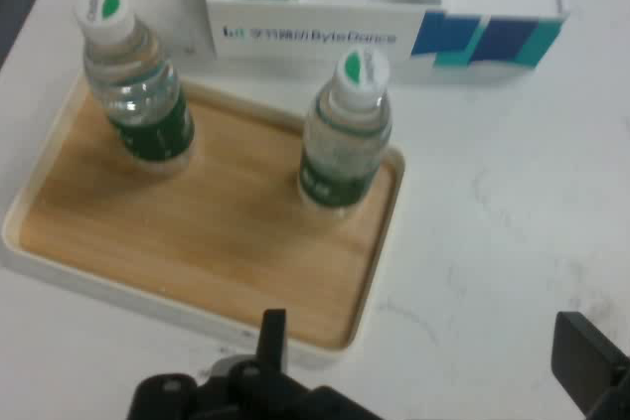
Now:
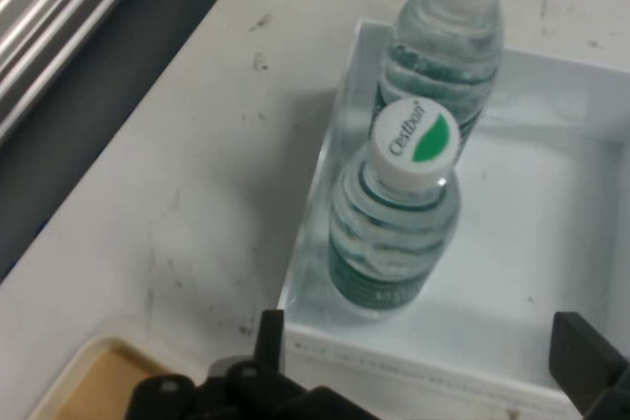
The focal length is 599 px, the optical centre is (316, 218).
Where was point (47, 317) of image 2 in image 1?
[46, 71]
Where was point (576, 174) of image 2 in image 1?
out of view
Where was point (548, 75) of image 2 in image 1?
out of view
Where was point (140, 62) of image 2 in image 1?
out of view
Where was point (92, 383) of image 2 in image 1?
[90, 103]
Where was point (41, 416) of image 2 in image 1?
[60, 124]
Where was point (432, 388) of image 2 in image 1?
[313, 64]
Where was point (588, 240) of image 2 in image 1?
out of view
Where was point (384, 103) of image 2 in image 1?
out of view
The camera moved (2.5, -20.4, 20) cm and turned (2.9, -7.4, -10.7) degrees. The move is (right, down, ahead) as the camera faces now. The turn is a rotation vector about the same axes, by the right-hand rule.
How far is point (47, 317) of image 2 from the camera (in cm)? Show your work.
In image 1: (46, 71)
Lens distortion: small
Without the rotation = (46, 71) rotated by (-2.9, 7.4, 10.7) degrees = (164, 71)
Parallax in y = 71 − 317 = -246 px
Pixels from centre = 71 − 218 = -147 px
Depth = (focal length × move down − pixels from centre × move ahead) / parallax = (599 × (-20.4) − (-147) × 20) / (-246) = (-12219.6 − (-2940)) / (-246) = -9279.6 / (-246) = 37.7 cm
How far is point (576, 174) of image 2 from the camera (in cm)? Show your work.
In image 1: out of view, so can't triangulate
Depth by eye ≈ 41.4 cm
